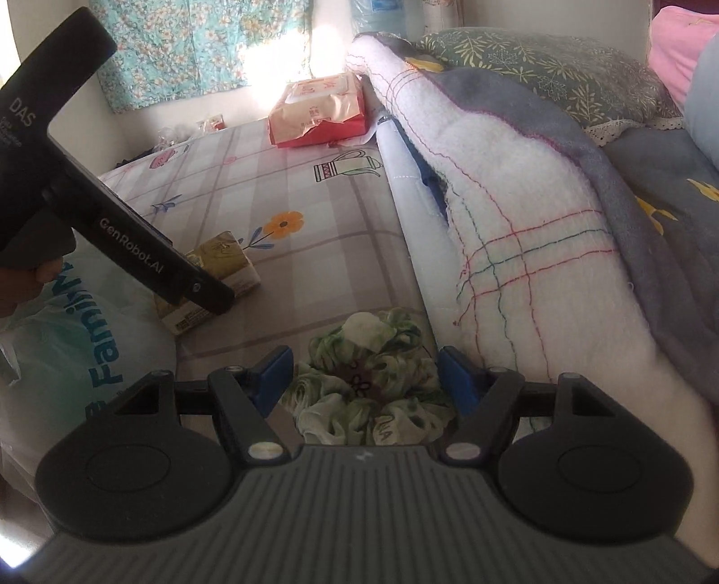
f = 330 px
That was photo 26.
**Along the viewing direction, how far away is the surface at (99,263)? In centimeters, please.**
roughly 18.4 cm

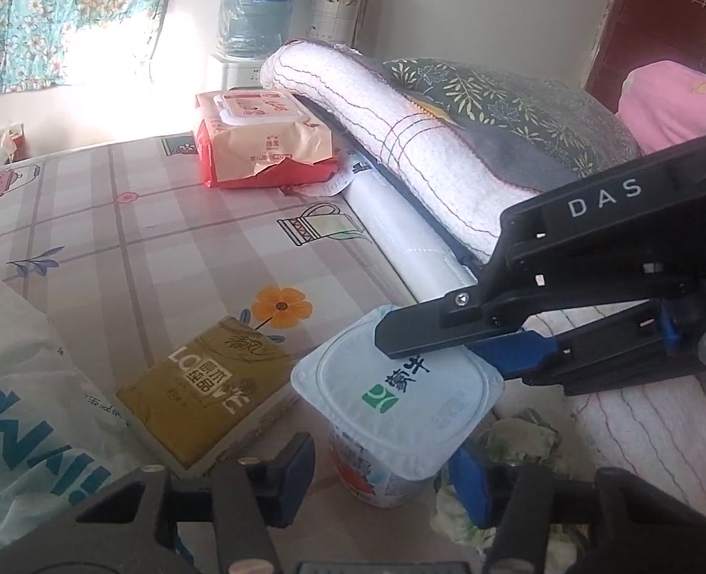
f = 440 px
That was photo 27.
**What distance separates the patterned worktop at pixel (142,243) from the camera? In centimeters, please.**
roughly 29.0 cm

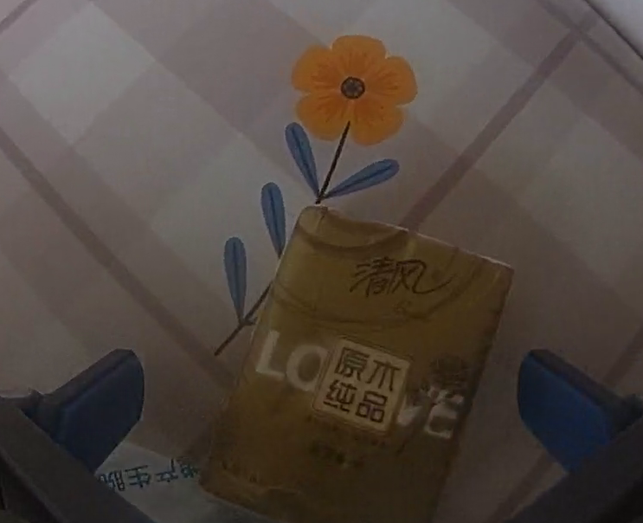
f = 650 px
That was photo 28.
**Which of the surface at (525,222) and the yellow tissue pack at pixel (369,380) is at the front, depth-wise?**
the yellow tissue pack at pixel (369,380)

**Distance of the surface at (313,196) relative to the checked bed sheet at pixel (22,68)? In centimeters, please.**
roughly 10.3 cm

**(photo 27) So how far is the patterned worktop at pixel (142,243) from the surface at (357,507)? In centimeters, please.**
roughly 23.1 cm

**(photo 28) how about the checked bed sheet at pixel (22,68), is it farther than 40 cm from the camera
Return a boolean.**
false

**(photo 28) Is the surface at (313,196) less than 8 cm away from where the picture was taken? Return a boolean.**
false

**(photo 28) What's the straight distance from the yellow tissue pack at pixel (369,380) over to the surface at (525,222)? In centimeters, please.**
roughly 6.7 cm

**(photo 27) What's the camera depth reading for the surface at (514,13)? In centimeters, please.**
roughly 182.7 cm

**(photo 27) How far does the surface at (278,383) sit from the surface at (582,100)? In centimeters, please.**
roughly 62.3 cm

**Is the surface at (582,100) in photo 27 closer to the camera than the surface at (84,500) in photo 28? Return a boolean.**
false

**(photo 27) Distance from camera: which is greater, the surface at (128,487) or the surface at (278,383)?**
the surface at (278,383)

